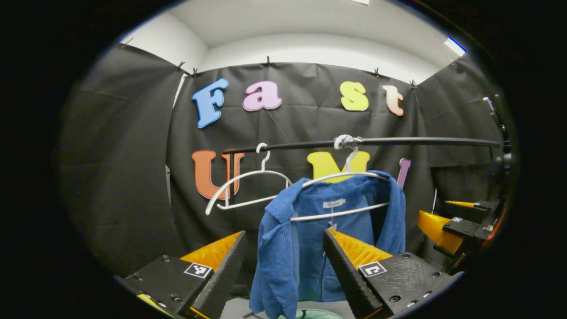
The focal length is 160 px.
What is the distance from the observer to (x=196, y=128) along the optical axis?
2.497ft

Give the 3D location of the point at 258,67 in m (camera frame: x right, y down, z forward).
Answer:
(-0.172, -0.702, 0.836)

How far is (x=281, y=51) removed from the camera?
890 mm

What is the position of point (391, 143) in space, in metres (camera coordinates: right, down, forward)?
(0.212, -0.039, 0.246)

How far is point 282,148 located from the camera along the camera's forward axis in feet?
1.296

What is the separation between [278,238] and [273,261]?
1.86 inches

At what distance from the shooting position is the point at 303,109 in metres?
0.775

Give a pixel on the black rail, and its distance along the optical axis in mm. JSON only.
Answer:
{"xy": [412, 141], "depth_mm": 216}

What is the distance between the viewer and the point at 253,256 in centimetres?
71.8

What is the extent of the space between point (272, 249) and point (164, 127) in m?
0.903

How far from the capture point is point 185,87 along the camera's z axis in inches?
31.42

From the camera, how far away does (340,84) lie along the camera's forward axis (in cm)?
79.5

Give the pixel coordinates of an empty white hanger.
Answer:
(250,190)

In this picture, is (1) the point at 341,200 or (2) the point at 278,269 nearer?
(2) the point at 278,269

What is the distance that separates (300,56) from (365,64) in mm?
532

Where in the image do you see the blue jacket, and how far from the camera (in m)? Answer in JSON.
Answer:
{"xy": [316, 240], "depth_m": 0.284}

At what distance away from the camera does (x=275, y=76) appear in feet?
2.686

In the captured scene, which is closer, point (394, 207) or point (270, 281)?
point (270, 281)

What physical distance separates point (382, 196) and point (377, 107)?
0.761 meters
